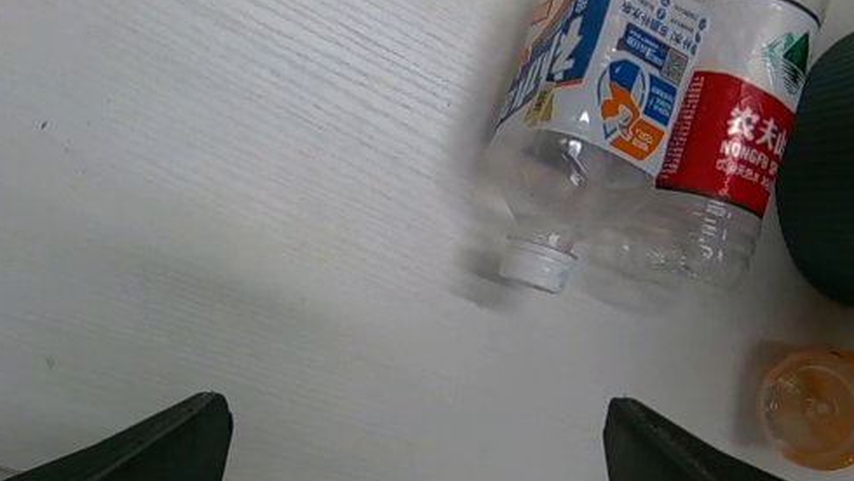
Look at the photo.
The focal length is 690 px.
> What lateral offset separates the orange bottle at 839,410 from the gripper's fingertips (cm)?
right by 21.0
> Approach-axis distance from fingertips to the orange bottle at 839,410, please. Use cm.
10.9
